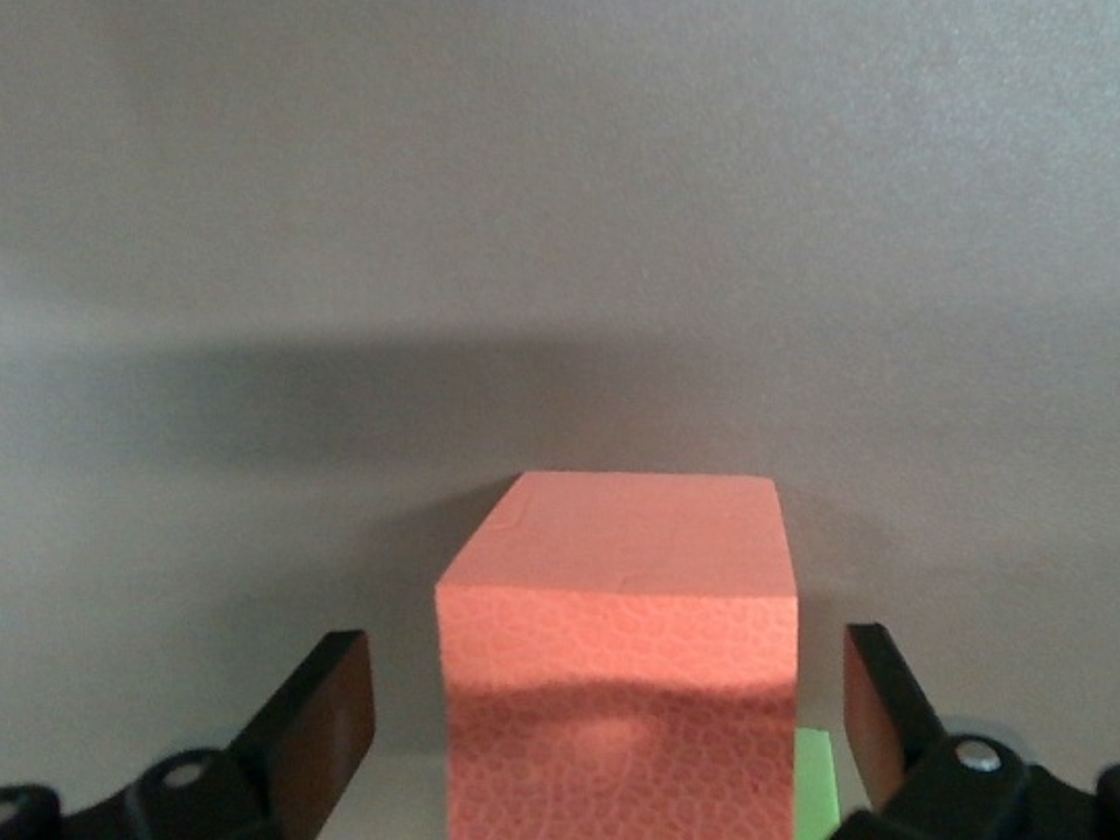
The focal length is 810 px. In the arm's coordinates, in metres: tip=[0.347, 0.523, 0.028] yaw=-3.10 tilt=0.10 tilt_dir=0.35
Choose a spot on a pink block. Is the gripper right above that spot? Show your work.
Pink block: at (620, 606)
Spot straight below the gripper: (610, 637)
Gap right in the picture: about 0.007 m
Gap up in the picture: about 0.024 m
Picture right, in the arm's axes = (cos(yaw), sin(yaw)) = (cos(-3.10), sin(-3.10)) = (-0.999, -0.042)
Picture up, in the arm's axes = (-sin(yaw), cos(yaw)) = (0.042, -0.999)
Move = gap right * picture right + gap up * picture up = 0.007 * (-0.999, -0.042) + 0.024 * (0.042, -0.999) = (-0.006, -0.024) m
Goal = tip + move = (0.347, 0.523) + (-0.006, -0.024) = (0.341, 0.499) m
Distance to move = sqrt((-0.006)^2 + (-0.024)^2) = 0.025 m
Lined up (within 0.02 m)? 0.025 >= 0.02, so no
